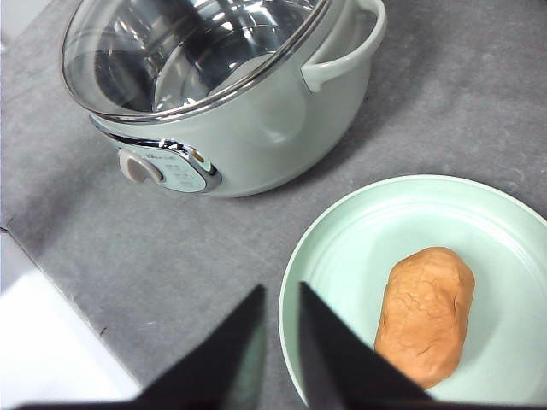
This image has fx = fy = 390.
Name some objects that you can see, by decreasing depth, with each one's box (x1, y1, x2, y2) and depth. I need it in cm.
1. light green plate: [279, 175, 547, 405], 31.2 cm
2. brown bread roll: [374, 247, 474, 389], 23.1 cm

